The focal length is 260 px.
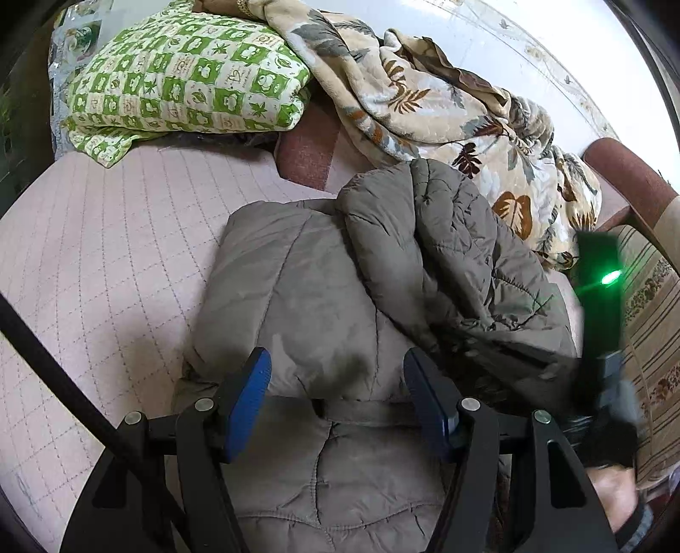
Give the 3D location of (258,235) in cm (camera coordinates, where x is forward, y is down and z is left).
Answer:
(20.1, -3.9, 6.4)

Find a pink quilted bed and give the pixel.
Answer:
[106,238]

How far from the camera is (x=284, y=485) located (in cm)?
11.7

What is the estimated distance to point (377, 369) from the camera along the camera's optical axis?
15.0 cm

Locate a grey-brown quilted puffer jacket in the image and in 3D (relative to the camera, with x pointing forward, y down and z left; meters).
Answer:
(323,298), at (0.166, 0.009, 0.009)

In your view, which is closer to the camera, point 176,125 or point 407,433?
point 407,433

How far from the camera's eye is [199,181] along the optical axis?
0.315 metres

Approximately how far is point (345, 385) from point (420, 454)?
0.082 meters

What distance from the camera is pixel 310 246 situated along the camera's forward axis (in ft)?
0.654

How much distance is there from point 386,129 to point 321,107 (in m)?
0.110

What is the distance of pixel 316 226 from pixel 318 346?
0.367 ft

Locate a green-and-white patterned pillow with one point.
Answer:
[187,77]

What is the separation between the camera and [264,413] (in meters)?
0.143

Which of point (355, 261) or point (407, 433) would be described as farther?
point (355, 261)

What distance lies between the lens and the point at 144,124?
27.4cm

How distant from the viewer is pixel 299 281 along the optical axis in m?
0.173

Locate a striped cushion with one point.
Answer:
(650, 306)

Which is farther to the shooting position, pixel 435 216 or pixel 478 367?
pixel 435 216

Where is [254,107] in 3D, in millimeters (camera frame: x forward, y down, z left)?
(271, -229, 108)

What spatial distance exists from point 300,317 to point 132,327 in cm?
15.3

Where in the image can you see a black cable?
[52, 365]

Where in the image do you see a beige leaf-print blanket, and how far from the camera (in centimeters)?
[446,106], 36.9 centimeters

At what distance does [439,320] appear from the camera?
0.629ft
